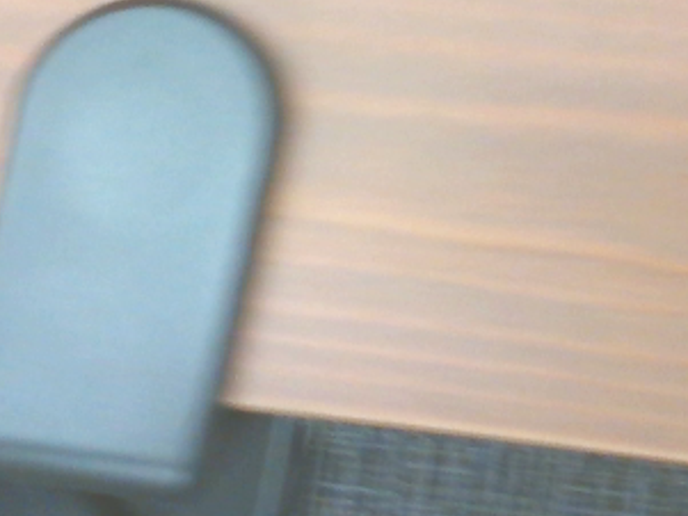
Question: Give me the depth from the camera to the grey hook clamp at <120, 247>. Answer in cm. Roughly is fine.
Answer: About 20 cm from the camera.

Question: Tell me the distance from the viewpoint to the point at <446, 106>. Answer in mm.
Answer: 201 mm.

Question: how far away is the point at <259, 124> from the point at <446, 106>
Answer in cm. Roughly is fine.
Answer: ~3 cm

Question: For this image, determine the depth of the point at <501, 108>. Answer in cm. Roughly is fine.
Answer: The depth is 20 cm.

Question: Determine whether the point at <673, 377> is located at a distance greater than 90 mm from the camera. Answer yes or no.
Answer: yes

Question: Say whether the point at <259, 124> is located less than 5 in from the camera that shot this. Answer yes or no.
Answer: no

